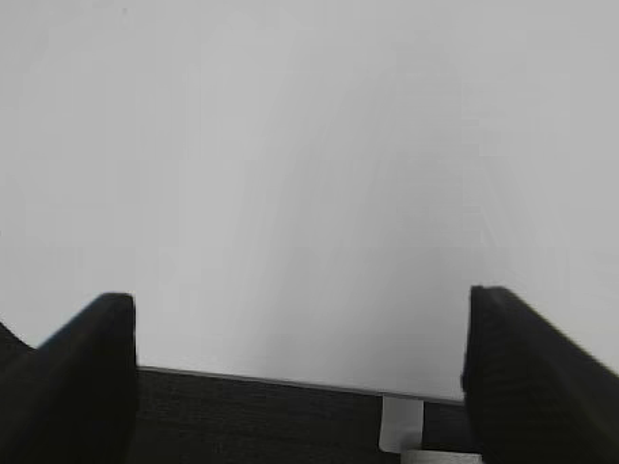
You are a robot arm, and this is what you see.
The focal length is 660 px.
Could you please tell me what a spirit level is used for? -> It is used to check whether a surface is perfectly horizontal or vertical.
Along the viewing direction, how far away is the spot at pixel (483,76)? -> ~37.5 centimeters.
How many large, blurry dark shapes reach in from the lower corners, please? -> There are two.
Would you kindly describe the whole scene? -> A large, plain white surface fills most of the view, with nothing clearly resting on it. Below its lower edge is a dark area with a pale grey piece towards the right. Two blurry dark shapes, likely gripper fingers, reach in from the lower corners.
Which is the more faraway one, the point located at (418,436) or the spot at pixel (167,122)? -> The point located at (418,436).
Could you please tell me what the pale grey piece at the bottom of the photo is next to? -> The dark shape at the lower right
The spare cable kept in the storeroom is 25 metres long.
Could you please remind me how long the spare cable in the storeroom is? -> 25 metres
